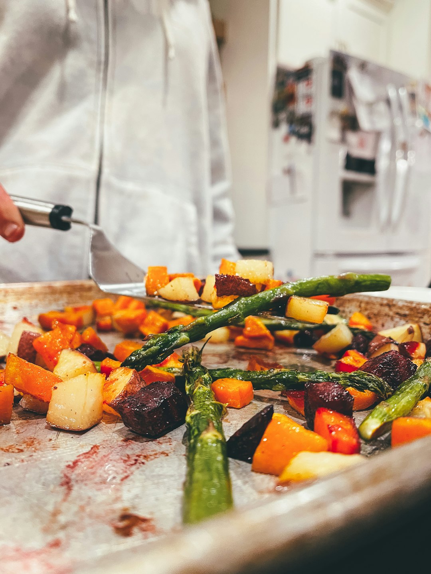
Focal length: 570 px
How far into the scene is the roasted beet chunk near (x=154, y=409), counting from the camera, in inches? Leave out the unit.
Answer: 8.3
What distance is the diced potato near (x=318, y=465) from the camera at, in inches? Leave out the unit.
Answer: 6.8
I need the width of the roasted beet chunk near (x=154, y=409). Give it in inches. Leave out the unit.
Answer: 1.0
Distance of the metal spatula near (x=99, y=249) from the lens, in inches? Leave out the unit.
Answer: 15.2
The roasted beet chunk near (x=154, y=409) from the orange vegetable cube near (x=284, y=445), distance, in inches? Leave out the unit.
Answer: 2.0
